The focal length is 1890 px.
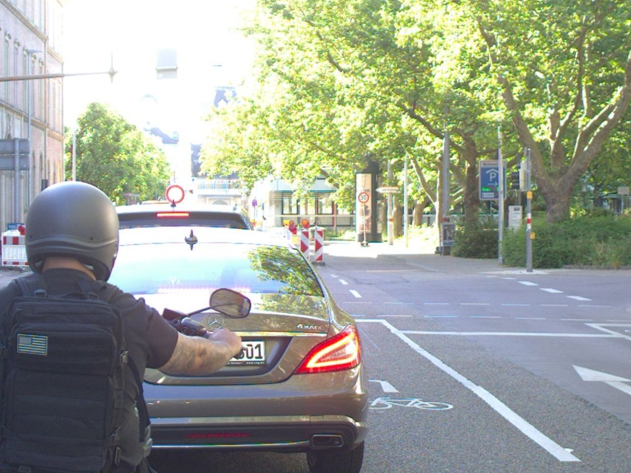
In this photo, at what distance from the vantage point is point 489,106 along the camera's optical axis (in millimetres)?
68954

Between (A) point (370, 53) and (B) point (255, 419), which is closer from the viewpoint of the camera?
(B) point (255, 419)

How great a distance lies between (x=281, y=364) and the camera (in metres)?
9.64

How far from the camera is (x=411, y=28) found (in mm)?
69556

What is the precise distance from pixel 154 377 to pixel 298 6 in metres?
69.6

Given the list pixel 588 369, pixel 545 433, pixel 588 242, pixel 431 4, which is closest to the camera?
pixel 545 433

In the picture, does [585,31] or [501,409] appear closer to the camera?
[501,409]

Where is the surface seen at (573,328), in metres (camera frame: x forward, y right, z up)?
(26.43, 3.58, -1.27)

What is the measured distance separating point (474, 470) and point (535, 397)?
4841mm

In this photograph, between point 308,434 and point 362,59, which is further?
point 362,59

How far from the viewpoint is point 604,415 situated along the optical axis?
579 inches

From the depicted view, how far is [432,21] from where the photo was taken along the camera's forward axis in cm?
6005

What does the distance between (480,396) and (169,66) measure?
120ft

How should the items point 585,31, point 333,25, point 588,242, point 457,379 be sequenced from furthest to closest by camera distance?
point 333,25 → point 588,242 → point 585,31 → point 457,379

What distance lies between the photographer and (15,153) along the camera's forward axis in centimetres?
6439

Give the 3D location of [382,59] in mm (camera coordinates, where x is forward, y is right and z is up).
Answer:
(70563, 2495, 6533)

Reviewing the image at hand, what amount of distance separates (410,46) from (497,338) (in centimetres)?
4652

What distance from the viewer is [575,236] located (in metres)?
55.8

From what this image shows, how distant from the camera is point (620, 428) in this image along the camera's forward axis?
1390cm

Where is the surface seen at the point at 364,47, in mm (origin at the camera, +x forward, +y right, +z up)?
(77561, 1996, 7699)

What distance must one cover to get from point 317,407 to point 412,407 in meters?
5.47

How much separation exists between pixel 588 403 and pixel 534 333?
937 centimetres

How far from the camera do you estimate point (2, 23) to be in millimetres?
69318
